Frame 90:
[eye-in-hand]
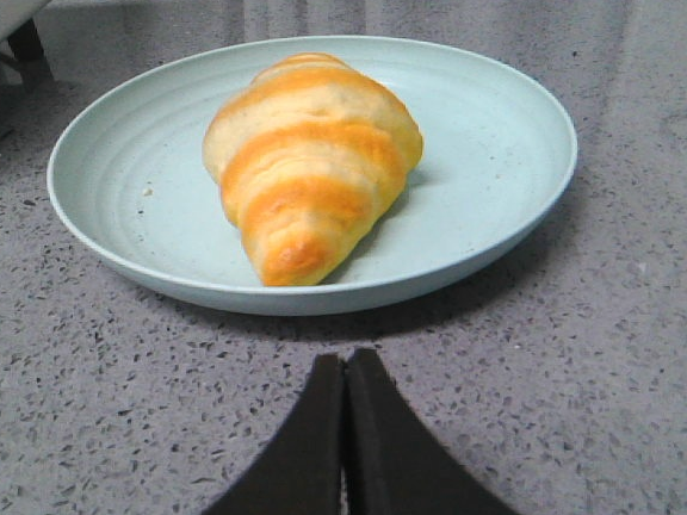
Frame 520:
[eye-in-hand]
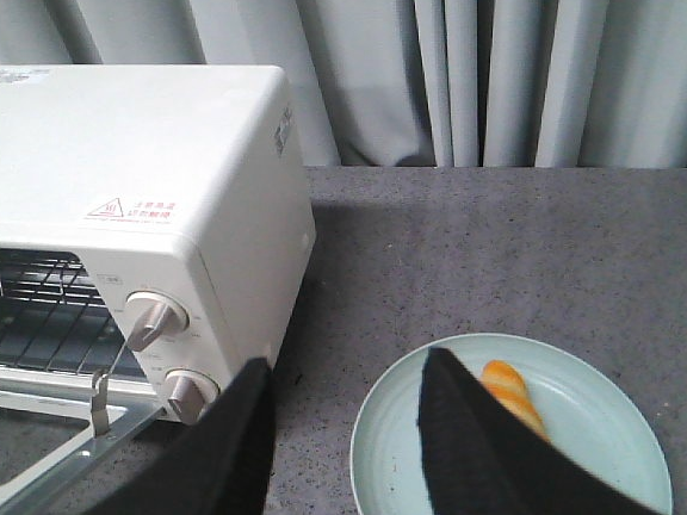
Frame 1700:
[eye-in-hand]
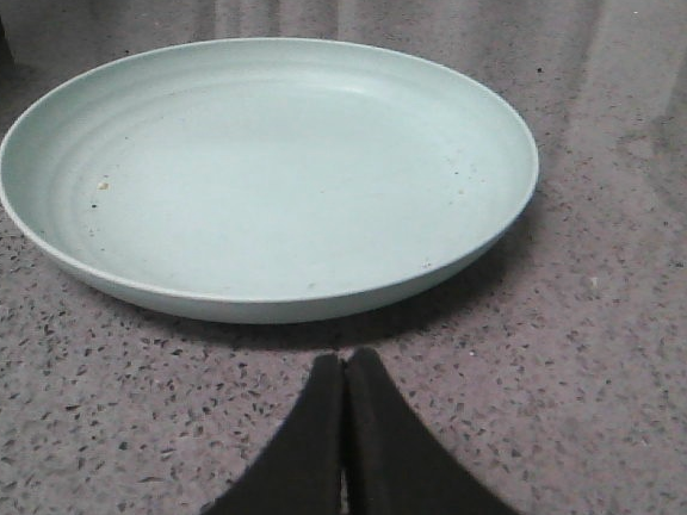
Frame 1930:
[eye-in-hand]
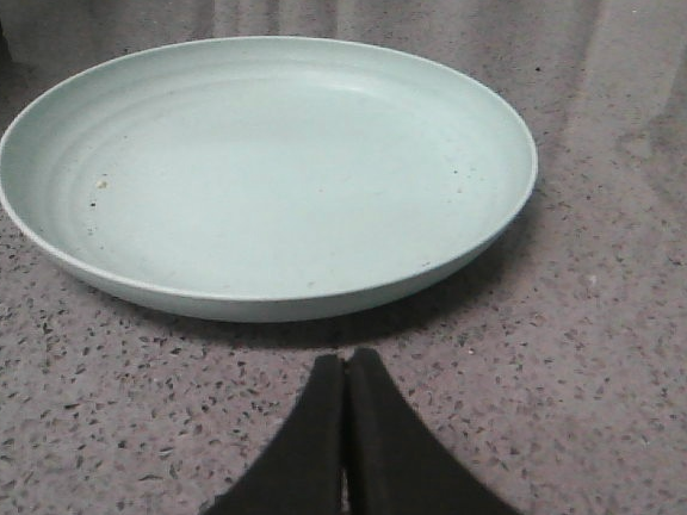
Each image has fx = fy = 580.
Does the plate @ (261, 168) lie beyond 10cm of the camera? yes
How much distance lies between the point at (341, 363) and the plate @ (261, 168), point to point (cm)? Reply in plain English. The plate @ (261, 168) lies at a distance from the point at (341, 363) of about 16.0cm.
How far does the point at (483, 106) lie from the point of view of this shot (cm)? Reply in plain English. The range from the camera to the point at (483, 106) is 26.3cm.
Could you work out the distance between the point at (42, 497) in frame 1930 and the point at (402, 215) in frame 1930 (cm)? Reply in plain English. The 3D distance between the point at (42, 497) in frame 1930 and the point at (402, 215) in frame 1930 comes to 14.8cm.
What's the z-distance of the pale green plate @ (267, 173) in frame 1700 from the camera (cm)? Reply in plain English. Relative to the camera, the pale green plate @ (267, 173) in frame 1700 sits at a depth of 25.1cm.
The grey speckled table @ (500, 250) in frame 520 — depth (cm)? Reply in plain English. The camera depth at the grey speckled table @ (500, 250) in frame 520 is 55.5cm.
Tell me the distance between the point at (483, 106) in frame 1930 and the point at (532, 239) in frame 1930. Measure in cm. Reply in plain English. The distance of the point at (483, 106) in frame 1930 from the point at (532, 239) in frame 1930 is about 7.2cm.
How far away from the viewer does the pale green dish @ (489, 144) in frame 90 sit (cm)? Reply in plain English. Along the camera's viewing axis, the pale green dish @ (489, 144) in frame 90 is 25.9cm out.
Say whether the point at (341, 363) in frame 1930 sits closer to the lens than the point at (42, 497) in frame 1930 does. yes
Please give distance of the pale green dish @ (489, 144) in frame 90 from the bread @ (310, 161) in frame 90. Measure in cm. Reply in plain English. A straight line from the pale green dish @ (489, 144) in frame 90 to the bread @ (310, 161) in frame 90 would be 10.2cm long.
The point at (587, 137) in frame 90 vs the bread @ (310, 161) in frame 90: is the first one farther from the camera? yes
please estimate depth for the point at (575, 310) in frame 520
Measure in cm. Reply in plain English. The depth of the point at (575, 310) in frame 520 is 49.5cm.
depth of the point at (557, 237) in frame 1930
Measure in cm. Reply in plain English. Relative to the camera, the point at (557, 237) in frame 1930 sits at a depth of 22.8cm.
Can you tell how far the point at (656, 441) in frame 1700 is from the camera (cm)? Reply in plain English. The point at (656, 441) in frame 1700 is at a depth of 16.0cm.
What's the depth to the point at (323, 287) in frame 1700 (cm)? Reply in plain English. The depth of the point at (323, 287) in frame 1700 is 19.8cm.
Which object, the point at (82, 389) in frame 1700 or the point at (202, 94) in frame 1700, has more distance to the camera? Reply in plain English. Of the point at (82, 389) in frame 1700 and the point at (202, 94) in frame 1700, the more remote from the camera is the point at (202, 94) in frame 1700.
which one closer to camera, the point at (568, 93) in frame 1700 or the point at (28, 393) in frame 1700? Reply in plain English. Of the point at (568, 93) in frame 1700 and the point at (28, 393) in frame 1700, the camera is closer to the point at (28, 393) in frame 1700.
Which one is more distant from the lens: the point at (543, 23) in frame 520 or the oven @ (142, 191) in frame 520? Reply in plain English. Of the point at (543, 23) in frame 520 and the oven @ (142, 191) in frame 520, the one farther from the camera is the point at (543, 23) in frame 520.
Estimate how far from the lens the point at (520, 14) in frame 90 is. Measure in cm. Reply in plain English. The point at (520, 14) in frame 90 appears at a camera distance of 40.7cm.
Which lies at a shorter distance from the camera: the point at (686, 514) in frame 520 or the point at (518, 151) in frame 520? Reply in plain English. The point at (686, 514) in frame 520 and the point at (518, 151) in frame 520 differ in depth, and the closer of them is the point at (686, 514) in frame 520.
